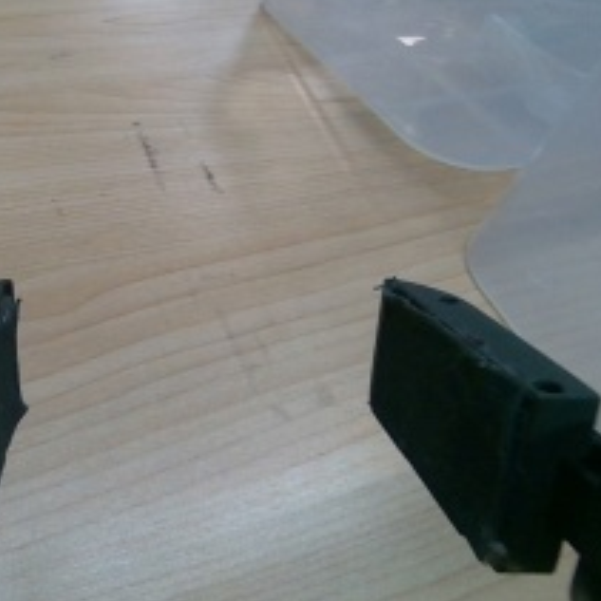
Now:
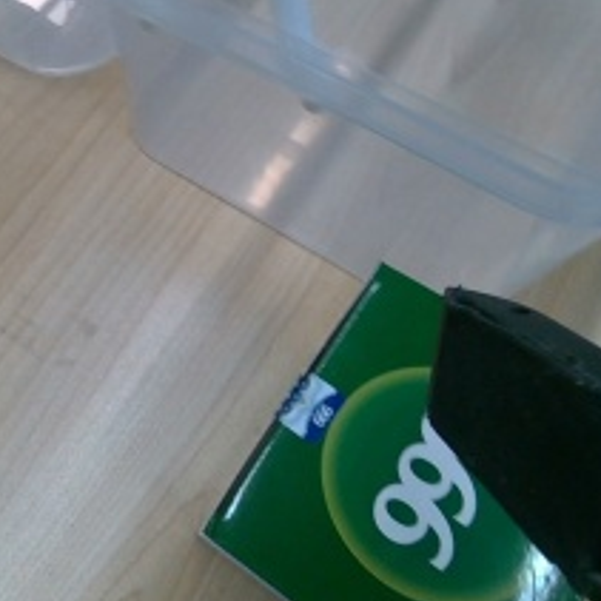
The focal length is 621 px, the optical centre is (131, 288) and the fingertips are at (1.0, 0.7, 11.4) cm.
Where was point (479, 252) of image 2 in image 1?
out of view
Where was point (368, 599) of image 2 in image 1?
out of view
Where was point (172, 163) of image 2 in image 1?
[498, 303]
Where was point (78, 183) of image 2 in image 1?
[385, 259]
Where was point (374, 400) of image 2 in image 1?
out of view
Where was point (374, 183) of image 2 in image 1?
out of view
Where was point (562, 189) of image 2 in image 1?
out of view
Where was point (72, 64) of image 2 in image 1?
[452, 157]
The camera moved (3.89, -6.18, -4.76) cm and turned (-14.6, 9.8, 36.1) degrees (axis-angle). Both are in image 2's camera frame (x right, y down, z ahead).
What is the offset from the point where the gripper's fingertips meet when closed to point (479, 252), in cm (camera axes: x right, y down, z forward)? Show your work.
In image 1: out of view, so can't triangulate
Estimated depth ≈ 21.9 cm
Right of the camera = (x - centre x) * depth / focal length = (479 - 131) * 21.9 / 621 = 12.3 cm
Down from the camera = (y - centre y) * depth / focal length = (252 - 288) * 21.9 / 621 = -1.3 cm
Offset = (right, down, depth) - fingertips = (12.3, -1.3, 21.9) - (1.0, 0.7, 11.4) = (11.3, -2.0, 10.5) cm
If I closed now, would that point be between the fingertips? no
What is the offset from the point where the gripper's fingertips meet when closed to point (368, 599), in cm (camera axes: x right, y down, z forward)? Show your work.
In image 1: out of view, so can't triangulate
Estimated depth ≈ 13.7 cm
Right of the camera = (x - centre x) * depth / focal length = (368 - 131) * 13.7 / 621 = 5.2 cm
Down from the camera = (y - centre y) * depth / focal length = (599 - 288) * 13.7 / 621 = 6.9 cm
Offset = (right, down, depth) - fingertips = (5.2, 6.9, 13.7) - (1.0, 0.7, 11.4) = (4.2, 6.2, 2.3) cm
If I closed now, would that point be between the fingertips? no
